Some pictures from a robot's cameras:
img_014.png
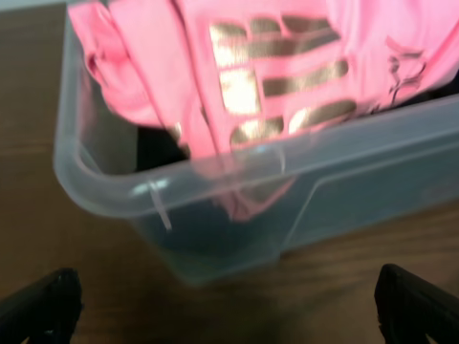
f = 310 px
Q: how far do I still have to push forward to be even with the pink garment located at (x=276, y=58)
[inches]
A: Around 2.9 in
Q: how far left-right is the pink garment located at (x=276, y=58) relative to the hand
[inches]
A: 1.0 in to the right
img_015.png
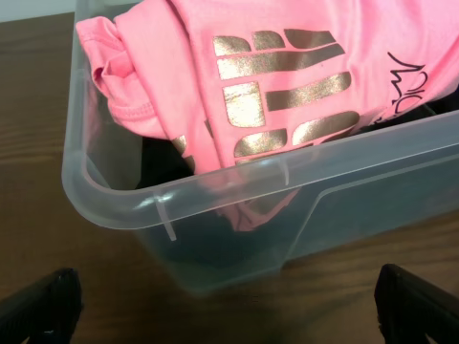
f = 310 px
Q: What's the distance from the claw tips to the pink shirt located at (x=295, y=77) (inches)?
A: Around 3.7 in
